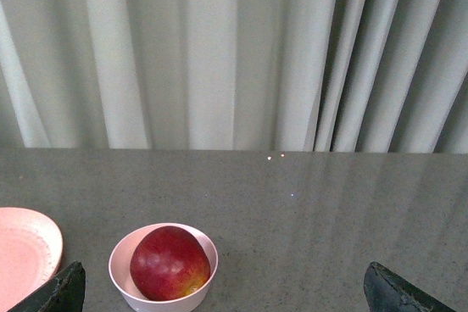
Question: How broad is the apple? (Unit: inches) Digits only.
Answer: 3.2

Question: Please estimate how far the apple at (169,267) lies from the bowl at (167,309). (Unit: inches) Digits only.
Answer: 1.8

